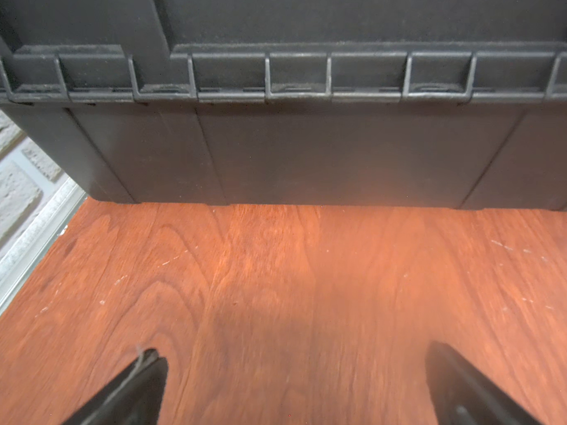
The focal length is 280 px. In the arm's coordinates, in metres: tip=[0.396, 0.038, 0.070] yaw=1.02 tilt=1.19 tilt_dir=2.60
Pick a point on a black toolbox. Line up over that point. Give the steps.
Black toolbox: at (296, 148)
Where the gripper would land: (305, 384)
Gap right in the image ≈ -0.003 m
Gap up in the image ≈ 0.098 m
Image right, in the arm's axes = (cos(yaw), sin(yaw)) = (cos(1.02), sin(1.02)) = (0.523, 0.852)
Image up, in the arm's axes = (-sin(yaw), cos(yaw)) = (-0.852, 0.523)
Move = gap right × image right + gap up × image up = -0.003 × (0.523, 0.852) + 0.098 × (-0.852, 0.523) = (-0.085, 0.049) m
New position = tip + move = (0.396, 0.038) + (-0.085, 0.049) = (0.311, 0.087) m
Length of the move = √((-0.085)² + 0.049²) = 0.098 m
Lined up before the move (within 0.02 m)? 0.098 ≥ 0.02, so no
